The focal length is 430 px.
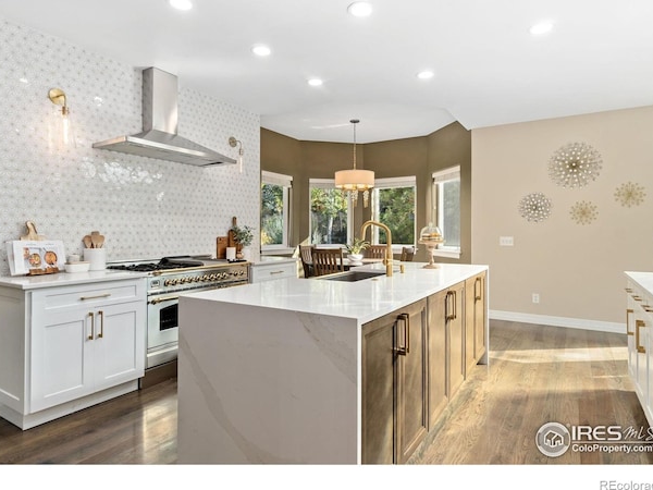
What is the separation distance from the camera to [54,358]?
2487 millimetres

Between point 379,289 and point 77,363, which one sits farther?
point 77,363

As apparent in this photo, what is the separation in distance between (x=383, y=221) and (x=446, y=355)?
495 cm

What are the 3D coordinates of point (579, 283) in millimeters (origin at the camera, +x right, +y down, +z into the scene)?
(2947, 450, 5027)

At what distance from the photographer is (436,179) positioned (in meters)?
6.63

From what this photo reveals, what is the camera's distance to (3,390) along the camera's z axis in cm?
252

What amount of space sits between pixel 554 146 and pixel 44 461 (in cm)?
555

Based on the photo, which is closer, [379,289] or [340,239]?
[379,289]

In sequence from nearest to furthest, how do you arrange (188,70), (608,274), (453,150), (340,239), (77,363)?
1. (77,363)
2. (188,70)
3. (608,274)
4. (453,150)
5. (340,239)

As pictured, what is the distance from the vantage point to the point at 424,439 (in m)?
2.23

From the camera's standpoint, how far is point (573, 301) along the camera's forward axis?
199 inches

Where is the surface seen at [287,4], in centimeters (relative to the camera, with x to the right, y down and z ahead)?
(-24, -147, 262)

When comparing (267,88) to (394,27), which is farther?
(267,88)

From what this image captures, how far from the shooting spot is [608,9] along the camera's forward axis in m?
2.68

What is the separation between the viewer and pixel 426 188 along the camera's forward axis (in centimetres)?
670

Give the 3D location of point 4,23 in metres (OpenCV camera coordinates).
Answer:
(-2.10, -1.45, 2.77)

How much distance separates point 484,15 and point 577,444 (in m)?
2.59

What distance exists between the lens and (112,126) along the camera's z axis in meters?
3.45

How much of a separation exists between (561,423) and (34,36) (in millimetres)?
4240

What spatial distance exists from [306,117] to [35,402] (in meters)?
4.30

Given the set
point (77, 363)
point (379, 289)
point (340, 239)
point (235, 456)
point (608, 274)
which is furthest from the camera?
point (340, 239)

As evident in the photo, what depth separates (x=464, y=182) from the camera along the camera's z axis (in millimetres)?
5931

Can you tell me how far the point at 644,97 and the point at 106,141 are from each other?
5060mm
